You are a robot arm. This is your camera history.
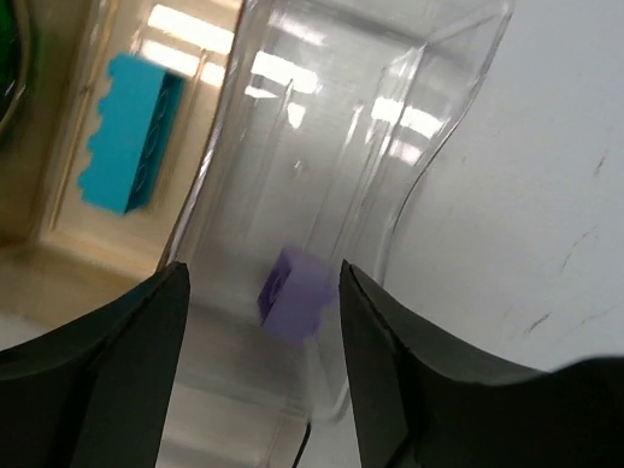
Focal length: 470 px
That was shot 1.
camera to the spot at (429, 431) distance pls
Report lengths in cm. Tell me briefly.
The spot at (429, 431) sits about 6.2 cm away.
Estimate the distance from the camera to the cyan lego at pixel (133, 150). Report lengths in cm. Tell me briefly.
About 18.3 cm.
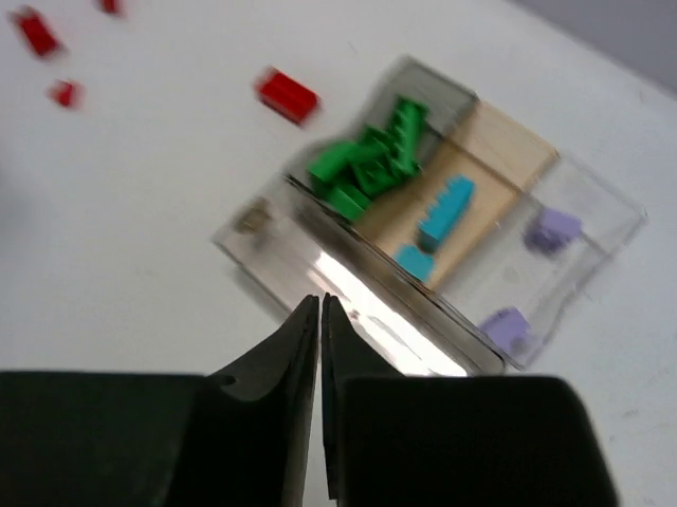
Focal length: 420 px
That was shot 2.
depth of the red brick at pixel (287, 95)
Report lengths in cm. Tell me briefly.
About 42.0 cm.
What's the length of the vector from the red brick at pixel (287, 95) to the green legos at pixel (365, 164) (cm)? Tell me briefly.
I get 13.5 cm.
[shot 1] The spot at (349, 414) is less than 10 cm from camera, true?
no
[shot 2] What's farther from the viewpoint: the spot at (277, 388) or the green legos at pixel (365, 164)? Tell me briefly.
The green legos at pixel (365, 164) is deeper.
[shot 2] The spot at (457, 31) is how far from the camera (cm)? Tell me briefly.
Somewhere near 45.5 cm.
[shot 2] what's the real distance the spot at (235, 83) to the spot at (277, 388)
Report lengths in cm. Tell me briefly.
Just about 45.4 cm.
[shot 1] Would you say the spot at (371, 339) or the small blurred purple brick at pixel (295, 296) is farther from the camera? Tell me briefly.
The small blurred purple brick at pixel (295, 296) is farther.
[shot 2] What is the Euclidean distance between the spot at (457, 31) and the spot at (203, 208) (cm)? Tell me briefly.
It comes to 33.7 cm.
